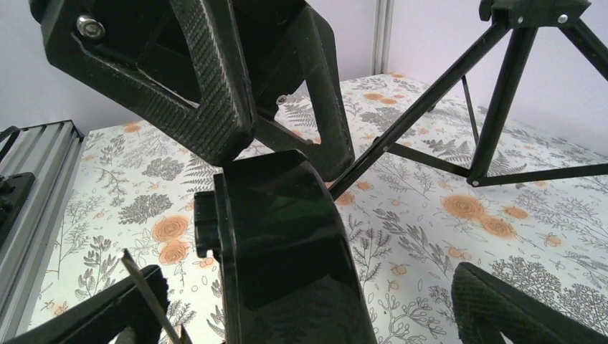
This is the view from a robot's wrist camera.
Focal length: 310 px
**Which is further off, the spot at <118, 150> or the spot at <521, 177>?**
spot at <118, 150>

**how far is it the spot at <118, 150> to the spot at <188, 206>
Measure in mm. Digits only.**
223

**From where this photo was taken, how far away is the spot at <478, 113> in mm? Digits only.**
571

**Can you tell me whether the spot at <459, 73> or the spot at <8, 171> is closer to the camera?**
spot at <459, 73>

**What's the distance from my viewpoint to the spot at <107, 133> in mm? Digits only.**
565

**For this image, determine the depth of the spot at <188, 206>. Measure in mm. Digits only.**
381

